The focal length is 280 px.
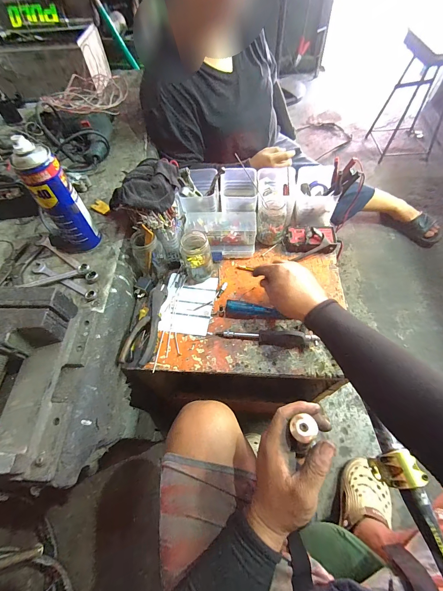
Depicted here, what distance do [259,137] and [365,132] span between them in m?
1.22

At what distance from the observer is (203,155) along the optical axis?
0.82 m

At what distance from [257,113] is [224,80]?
0.14m

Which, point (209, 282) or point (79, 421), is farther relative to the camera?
point (209, 282)

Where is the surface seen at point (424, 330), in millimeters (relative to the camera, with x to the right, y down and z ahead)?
(748, 130, 1035)

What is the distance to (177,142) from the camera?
2.469 feet

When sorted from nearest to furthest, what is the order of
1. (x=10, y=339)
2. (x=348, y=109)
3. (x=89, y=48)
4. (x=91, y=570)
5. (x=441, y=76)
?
(x=10, y=339), (x=91, y=570), (x=89, y=48), (x=441, y=76), (x=348, y=109)

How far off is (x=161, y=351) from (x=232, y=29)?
2.646ft

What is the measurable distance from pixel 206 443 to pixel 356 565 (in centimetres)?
37.7

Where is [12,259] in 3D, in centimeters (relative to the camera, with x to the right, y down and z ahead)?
(-44.6, -7.6, 57.3)

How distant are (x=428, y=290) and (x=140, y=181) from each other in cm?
117.5

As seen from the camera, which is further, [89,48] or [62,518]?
[89,48]

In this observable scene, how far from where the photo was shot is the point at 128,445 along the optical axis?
85.1 cm

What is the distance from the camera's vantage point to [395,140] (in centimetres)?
162.5

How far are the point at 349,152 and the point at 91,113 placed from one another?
55.06 inches

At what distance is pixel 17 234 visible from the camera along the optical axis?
61.0 centimetres

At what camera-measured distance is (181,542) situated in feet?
1.18

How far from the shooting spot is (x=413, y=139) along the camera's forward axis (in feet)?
5.40

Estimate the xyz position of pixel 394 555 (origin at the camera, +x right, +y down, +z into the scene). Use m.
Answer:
(0.275, 0.413, 0.446)

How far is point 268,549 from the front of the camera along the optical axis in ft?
1.05

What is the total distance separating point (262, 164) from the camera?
0.73m

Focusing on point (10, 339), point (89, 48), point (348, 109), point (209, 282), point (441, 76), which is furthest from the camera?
point (348, 109)

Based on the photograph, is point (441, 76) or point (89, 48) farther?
point (441, 76)
